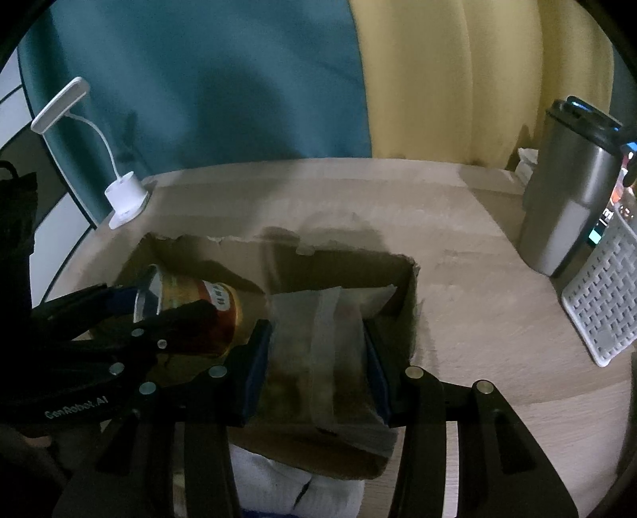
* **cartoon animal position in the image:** Not in this picture.
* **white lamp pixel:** (125, 197)
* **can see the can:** Yes.
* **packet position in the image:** (318, 351)
